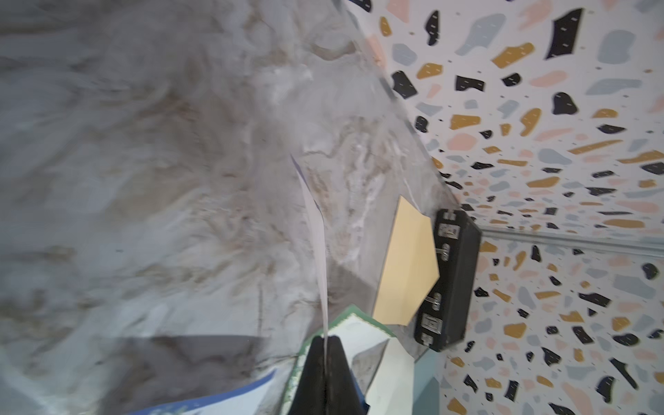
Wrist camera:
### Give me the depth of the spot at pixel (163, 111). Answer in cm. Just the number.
16.5

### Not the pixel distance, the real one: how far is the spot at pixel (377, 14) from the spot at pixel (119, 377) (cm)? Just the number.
42.3

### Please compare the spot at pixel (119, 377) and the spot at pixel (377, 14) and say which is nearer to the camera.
spot at pixel (119, 377)

